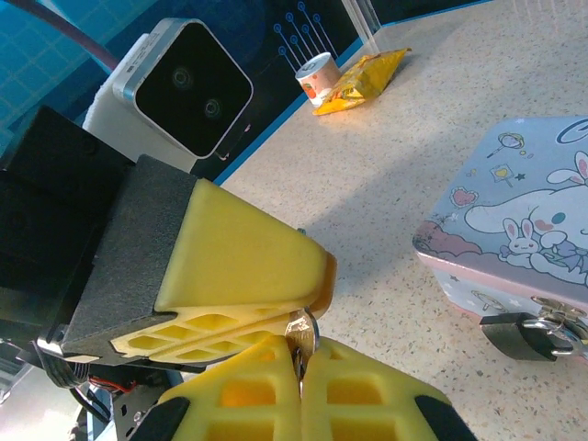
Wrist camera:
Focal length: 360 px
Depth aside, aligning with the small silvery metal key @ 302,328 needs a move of 0.0 inches right and 0.4 inches up.
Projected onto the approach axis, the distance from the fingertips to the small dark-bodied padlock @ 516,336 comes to 3.4 inches.
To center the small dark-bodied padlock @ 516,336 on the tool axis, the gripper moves 4.9 inches right and 3.0 inches down.
